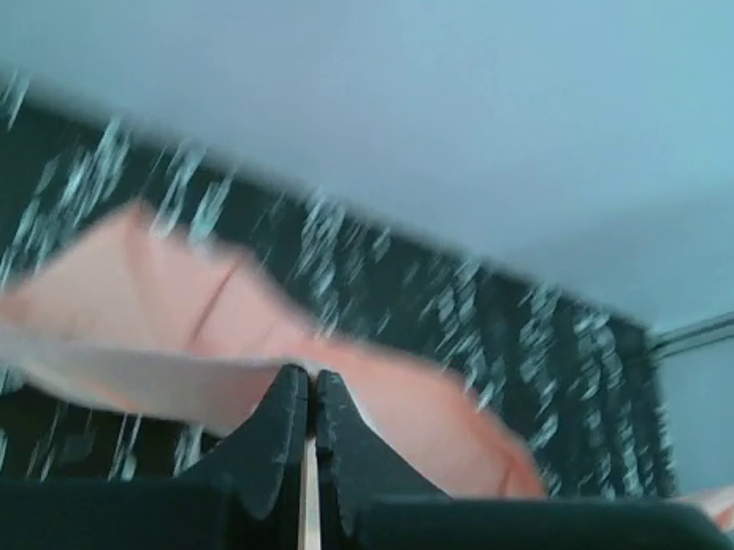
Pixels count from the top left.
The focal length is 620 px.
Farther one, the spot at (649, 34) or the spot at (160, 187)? The spot at (160, 187)
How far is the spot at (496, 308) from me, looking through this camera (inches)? 32.3 inches
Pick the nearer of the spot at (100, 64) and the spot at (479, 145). The spot at (100, 64)
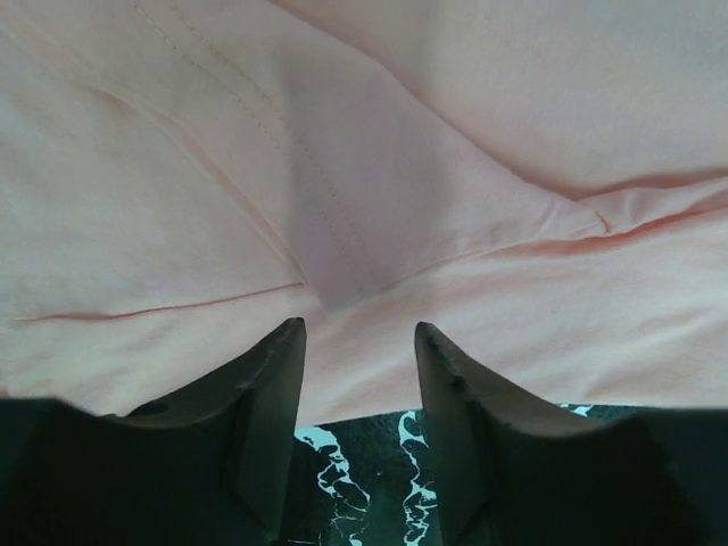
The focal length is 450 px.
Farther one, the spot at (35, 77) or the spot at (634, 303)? The spot at (634, 303)
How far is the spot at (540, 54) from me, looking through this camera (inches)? 4.9 inches
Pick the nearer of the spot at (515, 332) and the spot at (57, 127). The spot at (57, 127)
